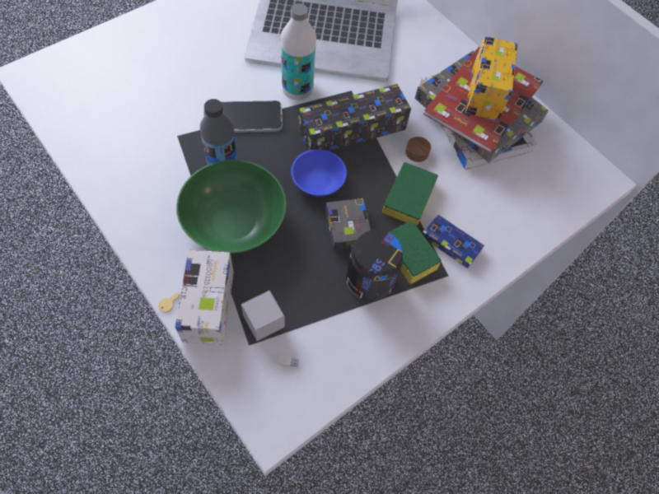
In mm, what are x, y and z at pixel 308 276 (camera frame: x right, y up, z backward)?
(-37, -52, -1051)

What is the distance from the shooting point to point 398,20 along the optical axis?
53.77 inches

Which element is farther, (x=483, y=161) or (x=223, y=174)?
(x=483, y=161)

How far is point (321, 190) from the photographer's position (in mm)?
1131

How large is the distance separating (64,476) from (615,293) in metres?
1.90

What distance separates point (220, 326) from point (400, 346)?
0.30m

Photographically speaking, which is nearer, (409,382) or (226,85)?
(226,85)

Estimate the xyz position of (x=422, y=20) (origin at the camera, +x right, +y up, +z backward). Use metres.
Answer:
(0.216, 0.521, -1.370)

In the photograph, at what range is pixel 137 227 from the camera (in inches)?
42.34

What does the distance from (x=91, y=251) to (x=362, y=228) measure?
133.8 centimetres

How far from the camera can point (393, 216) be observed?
111.4 centimetres

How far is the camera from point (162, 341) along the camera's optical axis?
1936 millimetres

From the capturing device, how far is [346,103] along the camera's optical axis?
1154 mm

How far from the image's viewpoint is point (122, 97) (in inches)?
47.70

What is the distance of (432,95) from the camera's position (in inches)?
46.72

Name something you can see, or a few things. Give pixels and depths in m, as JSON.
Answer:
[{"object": "box", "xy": [347, 222], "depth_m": 1.074}, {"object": "jar", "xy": [374, 264], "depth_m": 0.943}, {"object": "sponge", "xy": [409, 193], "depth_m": 1.111}, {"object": "USB stick", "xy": [287, 361], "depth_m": 0.968}]

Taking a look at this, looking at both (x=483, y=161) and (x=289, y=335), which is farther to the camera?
(x=483, y=161)

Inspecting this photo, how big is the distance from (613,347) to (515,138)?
3.892 feet
